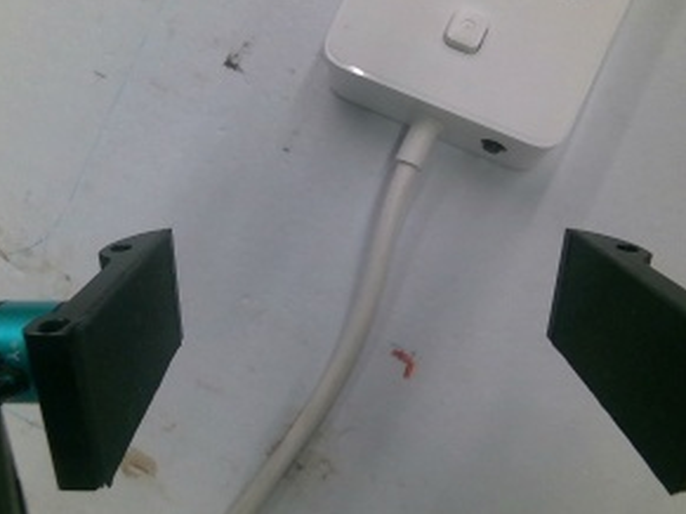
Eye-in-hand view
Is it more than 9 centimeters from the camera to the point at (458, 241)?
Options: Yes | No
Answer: Yes
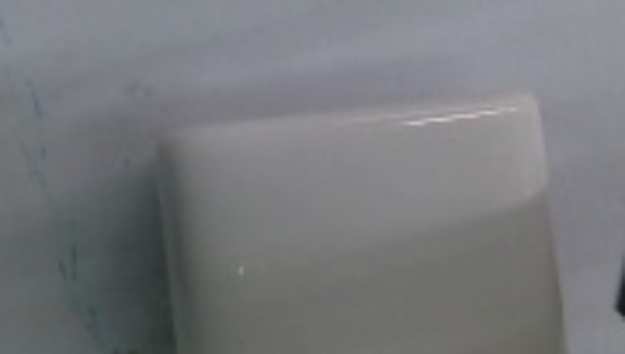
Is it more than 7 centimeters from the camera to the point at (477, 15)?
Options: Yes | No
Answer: Yes
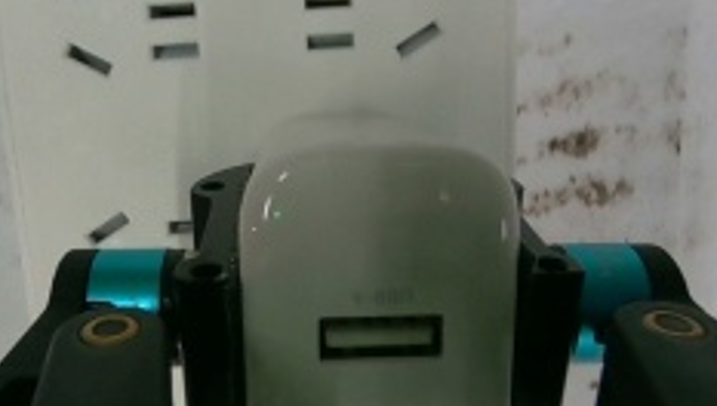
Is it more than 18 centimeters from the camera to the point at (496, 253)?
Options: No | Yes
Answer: No
